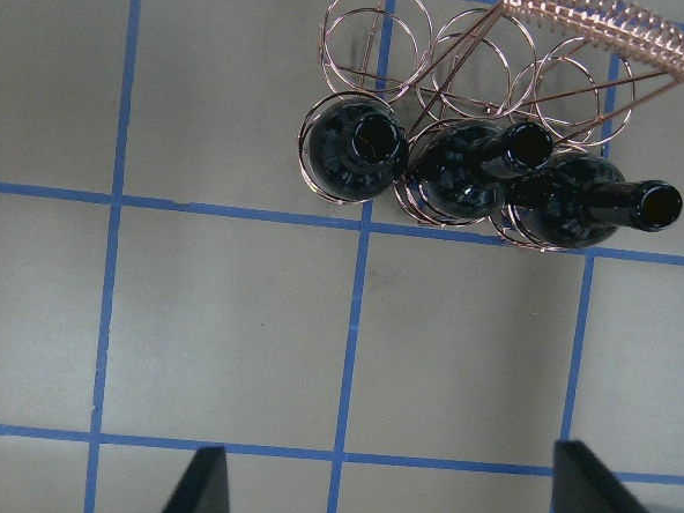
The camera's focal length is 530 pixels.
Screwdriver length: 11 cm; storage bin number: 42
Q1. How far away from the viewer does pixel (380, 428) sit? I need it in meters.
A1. I'd estimate 0.549 meters.

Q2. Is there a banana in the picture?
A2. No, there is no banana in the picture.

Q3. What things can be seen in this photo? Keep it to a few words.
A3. Dark glass bottles, a copper-coloured wire rack, a surface with blue grid lines, gripper tips

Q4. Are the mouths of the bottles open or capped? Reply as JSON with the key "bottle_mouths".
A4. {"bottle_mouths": "open"}

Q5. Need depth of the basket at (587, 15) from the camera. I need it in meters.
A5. I'd estimate 0.213 meters.

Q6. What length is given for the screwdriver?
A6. 11 cm

